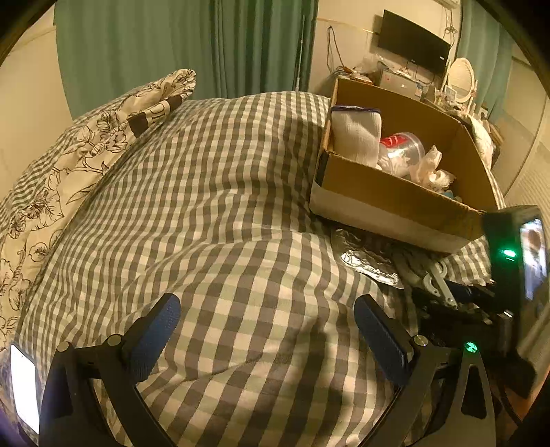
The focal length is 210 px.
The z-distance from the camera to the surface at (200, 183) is 25.6 cm.
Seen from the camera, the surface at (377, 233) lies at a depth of 21.1 cm.
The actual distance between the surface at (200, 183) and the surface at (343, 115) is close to 18.6 cm.
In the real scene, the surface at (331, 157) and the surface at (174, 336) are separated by 17.5 cm, point to point.
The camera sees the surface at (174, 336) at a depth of 12.3 cm.
